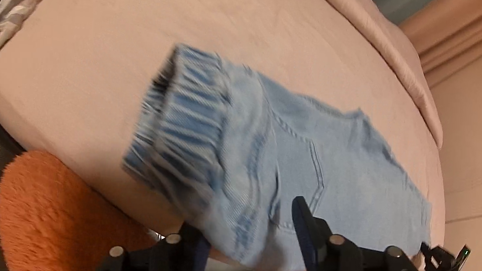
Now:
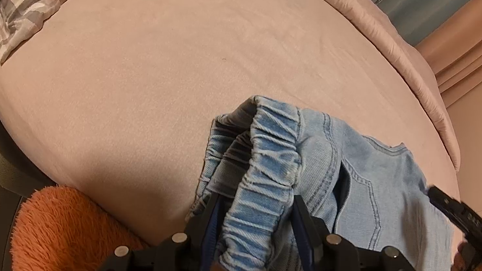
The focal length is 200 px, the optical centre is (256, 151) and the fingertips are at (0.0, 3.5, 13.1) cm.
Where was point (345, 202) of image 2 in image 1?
[280, 157]
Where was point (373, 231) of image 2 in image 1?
[315, 190]
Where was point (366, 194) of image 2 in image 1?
[307, 153]
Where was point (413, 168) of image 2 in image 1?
[372, 134]
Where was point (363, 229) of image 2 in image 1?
[302, 186]
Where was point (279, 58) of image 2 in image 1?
[222, 29]
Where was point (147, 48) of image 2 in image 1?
[103, 33]
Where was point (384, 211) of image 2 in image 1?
[330, 172]
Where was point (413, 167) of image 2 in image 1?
[371, 133]
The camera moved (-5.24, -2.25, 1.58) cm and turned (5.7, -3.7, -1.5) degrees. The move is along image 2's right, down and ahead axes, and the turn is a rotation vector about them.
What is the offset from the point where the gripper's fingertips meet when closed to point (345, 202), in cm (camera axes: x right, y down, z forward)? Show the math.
Match in image 1: (280, 157)
Lens distortion: too large to triangulate
Depth ≈ 15.6 cm
Right of the camera ≈ 7.6 cm
Down from the camera ≈ 4.4 cm
From the fingertips = (right, down, depth) − fingertips = (7.6, 4.4, 15.6) − (0.0, 3.5, 13.1) = (7.6, 0.9, 2.5) cm
Between the fingers? no
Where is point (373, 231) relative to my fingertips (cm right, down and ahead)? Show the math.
Match in image 1: (315, 190)
Lens distortion: too large to triangulate
Depth ≈ 17.2 cm
Right of the camera ≈ 12.3 cm
Down from the camera ≈ 8.4 cm
From the fingertips = (right, down, depth) − fingertips = (12.3, 8.4, 17.2) − (0.0, 3.5, 13.1) = (12.3, 4.9, 4.1) cm
Between the fingers? no
